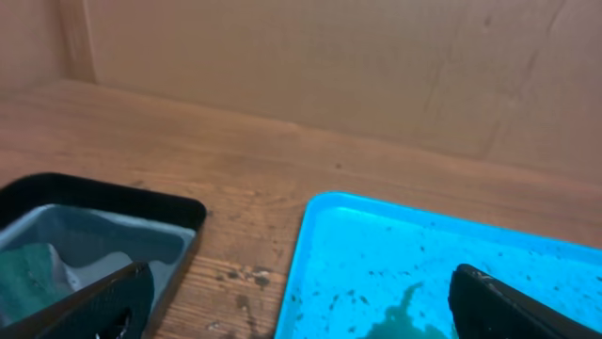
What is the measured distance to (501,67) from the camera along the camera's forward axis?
20.71 inches

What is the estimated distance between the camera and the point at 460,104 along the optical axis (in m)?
0.565

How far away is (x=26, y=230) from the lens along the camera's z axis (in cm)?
28.4

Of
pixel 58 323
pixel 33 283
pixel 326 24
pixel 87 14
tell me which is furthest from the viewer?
pixel 87 14

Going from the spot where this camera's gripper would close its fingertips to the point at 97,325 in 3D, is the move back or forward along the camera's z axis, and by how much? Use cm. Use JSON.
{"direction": "back", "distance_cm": 2.5}

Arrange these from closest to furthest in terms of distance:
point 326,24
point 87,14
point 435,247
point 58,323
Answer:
point 58,323
point 435,247
point 326,24
point 87,14

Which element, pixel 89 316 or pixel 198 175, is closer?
pixel 89 316

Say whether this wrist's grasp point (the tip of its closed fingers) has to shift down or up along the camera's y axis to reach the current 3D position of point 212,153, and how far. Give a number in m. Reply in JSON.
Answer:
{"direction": "up", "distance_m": 0.059}

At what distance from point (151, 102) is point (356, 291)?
52.5 cm

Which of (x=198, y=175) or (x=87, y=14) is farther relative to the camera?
(x=87, y=14)

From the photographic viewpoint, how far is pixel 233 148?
1.612 ft

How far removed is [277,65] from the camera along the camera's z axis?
0.573 m

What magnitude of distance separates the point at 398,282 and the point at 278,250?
0.408 feet

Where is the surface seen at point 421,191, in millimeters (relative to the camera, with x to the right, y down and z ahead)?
(184, 33, 468)

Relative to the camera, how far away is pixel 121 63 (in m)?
0.611

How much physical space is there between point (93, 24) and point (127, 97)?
149 millimetres

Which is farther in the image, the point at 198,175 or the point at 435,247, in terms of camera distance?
the point at 198,175

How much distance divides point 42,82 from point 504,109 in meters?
0.888

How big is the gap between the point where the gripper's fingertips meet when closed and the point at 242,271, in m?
0.213

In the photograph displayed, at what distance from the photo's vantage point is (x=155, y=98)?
0.616m

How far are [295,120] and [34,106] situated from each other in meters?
0.450

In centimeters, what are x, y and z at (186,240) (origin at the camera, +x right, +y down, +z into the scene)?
(-11.5, 7.0, 30.5)

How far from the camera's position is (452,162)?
57.6cm

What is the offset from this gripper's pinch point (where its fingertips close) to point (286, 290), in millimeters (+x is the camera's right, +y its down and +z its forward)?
(-12, 69, 166)

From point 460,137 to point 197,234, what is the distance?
1.745ft

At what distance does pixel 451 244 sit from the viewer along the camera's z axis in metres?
0.365

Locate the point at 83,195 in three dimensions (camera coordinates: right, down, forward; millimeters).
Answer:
(-223, 26, 309)
